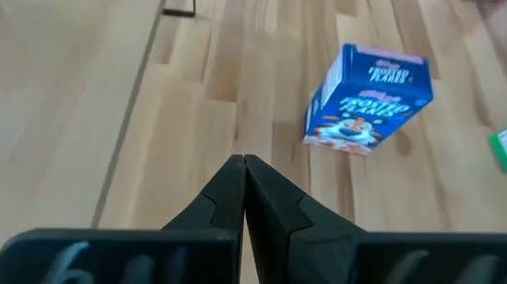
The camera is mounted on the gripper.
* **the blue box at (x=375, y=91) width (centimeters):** 9.2
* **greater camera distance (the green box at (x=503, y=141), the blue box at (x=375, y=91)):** green box
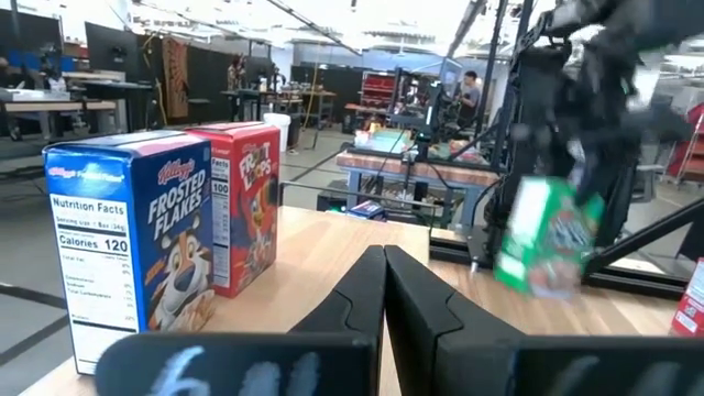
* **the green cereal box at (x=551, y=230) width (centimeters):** 9.3
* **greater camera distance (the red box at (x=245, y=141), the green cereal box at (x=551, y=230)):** green cereal box
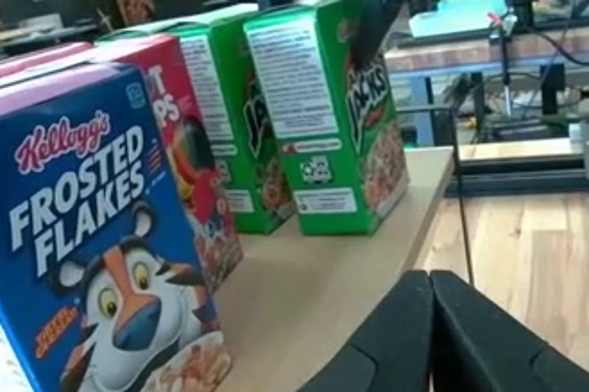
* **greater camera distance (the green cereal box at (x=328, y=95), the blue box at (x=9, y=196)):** green cereal box
